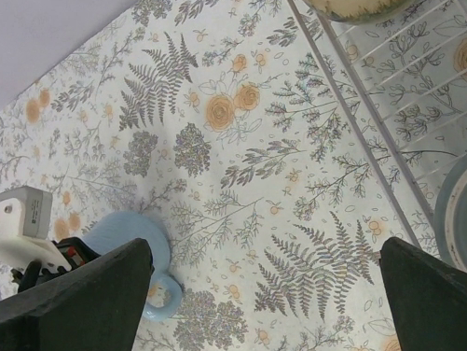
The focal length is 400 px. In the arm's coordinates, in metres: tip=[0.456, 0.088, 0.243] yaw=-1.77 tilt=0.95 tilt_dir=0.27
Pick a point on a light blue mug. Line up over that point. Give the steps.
Light blue mug: pixel (125, 226)
Spot straight below the gripper: (413, 203)
Gap right in the picture: about -0.299 m
Gap up in the picture: about -0.034 m
Picture right, in the arm's axes = (cos(yaw), sin(yaw)) = (cos(-1.77), sin(-1.77)) = (-0.198, -0.980)
Picture up, in the arm's axes = (-sin(yaw), cos(yaw)) = (0.980, -0.198)
Move = gap right * picture right + gap up * picture up = -0.299 * (-0.198, -0.980) + (-0.034) * (0.980, -0.198) = (0.026, 0.300) m
Goal = tip + move = (0.456, 0.088) + (0.026, 0.300) = (0.482, 0.388) m
Length of the move = sqrt(0.026^2 + 0.300^2) = 0.301 m
Already lined up (within 0.02 m)? 0.301 >= 0.02, so no
